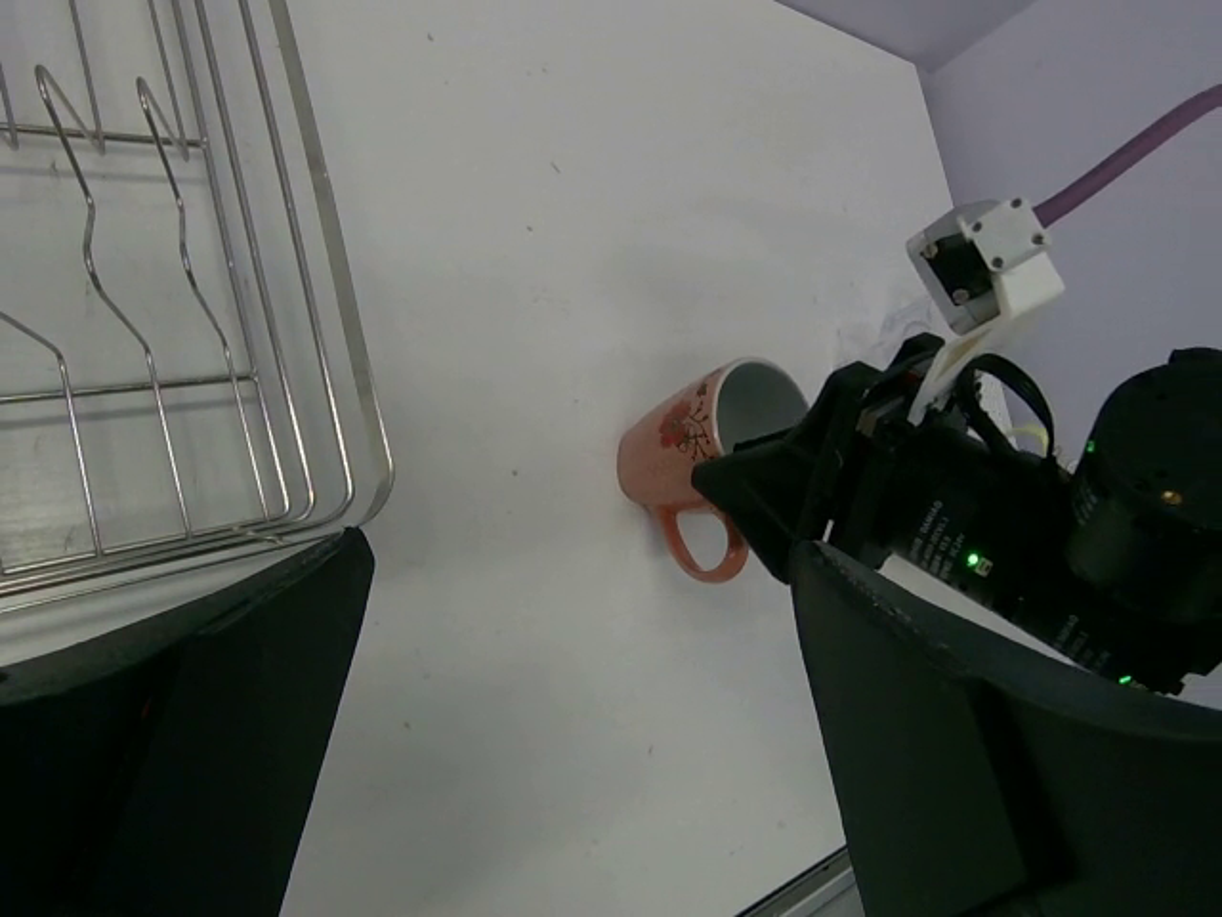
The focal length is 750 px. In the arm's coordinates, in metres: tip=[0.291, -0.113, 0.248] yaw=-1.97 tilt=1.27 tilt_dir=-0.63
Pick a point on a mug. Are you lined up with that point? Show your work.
Mug: at (678, 440)
Going straight down, the gripper lands at: (289, 632)
Gap right in the image: about 0.166 m
Gap up in the image: about 0.105 m
Image right, in the arm's axes = (cos(yaw), sin(yaw)) = (cos(-1.97), sin(-1.97)) = (-0.389, -0.921)
Image up, in the arm's axes = (-sin(yaw), cos(yaw)) = (0.921, -0.389)
Move = gap right * image right + gap up * image up = 0.166 * (-0.389, -0.921) + 0.105 * (0.921, -0.389) = (0.032, -0.194) m
Target = tip + move = (0.291, -0.113) + (0.032, -0.194) = (0.323, -0.307) m
Length of the move = sqrt(0.032^2 + (-0.194)^2) = 0.197 m
Lined up (within 0.02 m)? 0.197 >= 0.02, so no
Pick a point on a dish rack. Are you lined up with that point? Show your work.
Dish rack: at (191, 287)
Going straight down, the gripper lands at: (289, 632)
Gap right in the image: about -0.065 m
Gap up in the image: about 0.149 m
Image right, in the arm's axes = (cos(yaw), sin(yaw)) = (cos(-1.97), sin(-1.97)) = (-0.389, -0.921)
Image up, in the arm's axes = (-sin(yaw), cos(yaw)) = (0.921, -0.389)
Move = gap right * image right + gap up * image up = -0.065 * (-0.389, -0.921) + 0.149 * (0.921, -0.389) = (0.163, 0.002) m
Target = tip + move = (0.291, -0.113) + (0.163, 0.002) = (0.454, -0.111) m
Length of the move = sqrt(0.163^2 + 0.002^2) = 0.163 m
Lined up (within 0.02 m)? 0.163 >= 0.02, so no
